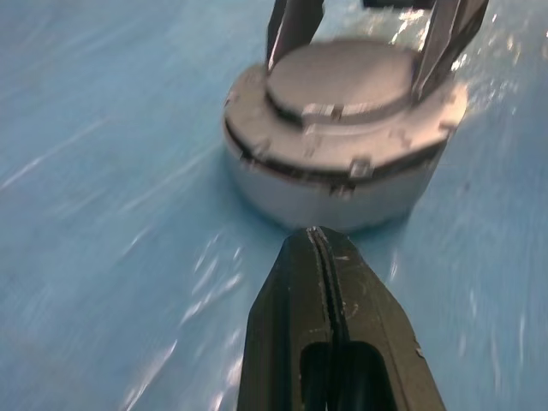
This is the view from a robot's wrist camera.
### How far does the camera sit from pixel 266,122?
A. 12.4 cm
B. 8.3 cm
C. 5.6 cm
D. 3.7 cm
A

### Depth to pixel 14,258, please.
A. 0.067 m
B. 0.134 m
B

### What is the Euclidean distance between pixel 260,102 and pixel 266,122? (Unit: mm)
14 mm.

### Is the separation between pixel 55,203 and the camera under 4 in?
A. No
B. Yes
A

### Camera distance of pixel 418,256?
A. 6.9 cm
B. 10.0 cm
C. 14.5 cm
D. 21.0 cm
C

